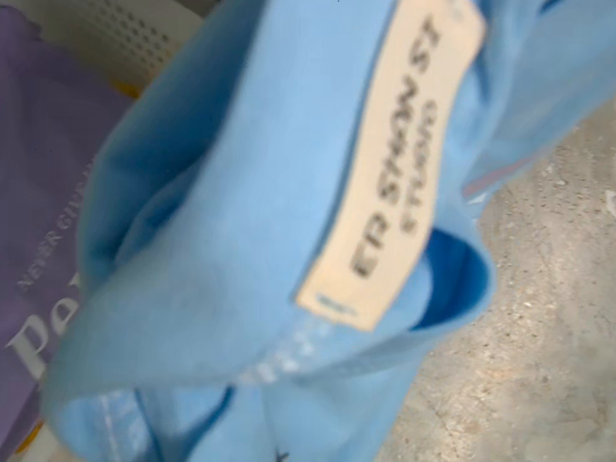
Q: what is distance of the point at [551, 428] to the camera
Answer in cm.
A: 35.4 cm
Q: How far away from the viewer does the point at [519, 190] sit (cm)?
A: 36.6 cm
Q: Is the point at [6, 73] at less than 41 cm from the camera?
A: yes
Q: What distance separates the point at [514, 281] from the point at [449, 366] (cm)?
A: 7.8 cm
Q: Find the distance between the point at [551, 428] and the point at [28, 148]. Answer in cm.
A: 43.5 cm
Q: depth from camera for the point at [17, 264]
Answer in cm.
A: 27.8 cm
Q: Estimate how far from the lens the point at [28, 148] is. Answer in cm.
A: 28.7 cm
